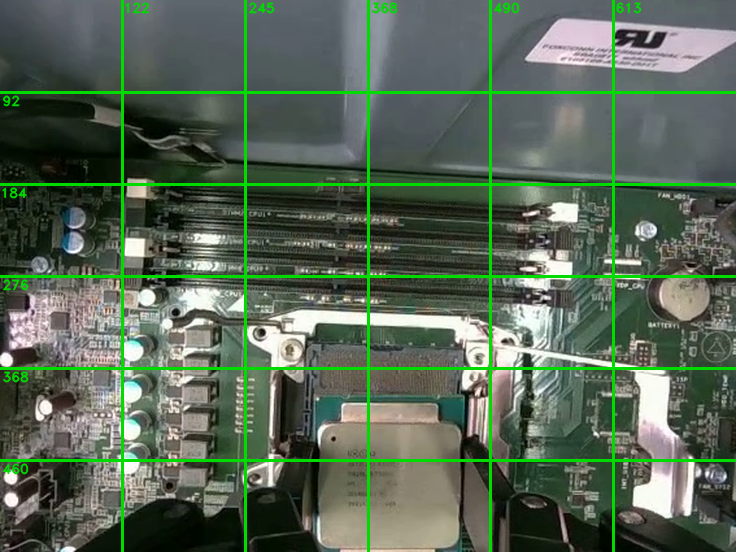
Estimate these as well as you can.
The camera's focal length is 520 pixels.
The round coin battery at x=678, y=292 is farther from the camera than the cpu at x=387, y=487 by 4.6 cm.
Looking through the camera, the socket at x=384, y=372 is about 19.3 cm away.
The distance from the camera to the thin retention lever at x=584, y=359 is 19.8 cm.
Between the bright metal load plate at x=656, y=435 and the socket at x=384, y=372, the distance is 9.0 cm.
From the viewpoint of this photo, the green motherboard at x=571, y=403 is 20.2 cm away.
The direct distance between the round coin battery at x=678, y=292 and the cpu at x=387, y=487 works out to 13.5 cm.
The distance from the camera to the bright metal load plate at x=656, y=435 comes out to 14.9 cm.
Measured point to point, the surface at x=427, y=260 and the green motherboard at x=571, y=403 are 8.1 cm apart.
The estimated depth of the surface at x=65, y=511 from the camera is 19.3 cm.
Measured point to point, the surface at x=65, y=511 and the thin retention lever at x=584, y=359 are 20.8 cm apart.
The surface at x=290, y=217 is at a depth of 19.4 cm.
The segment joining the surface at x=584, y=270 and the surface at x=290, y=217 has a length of 11.6 cm.
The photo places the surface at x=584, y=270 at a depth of 20.2 cm.
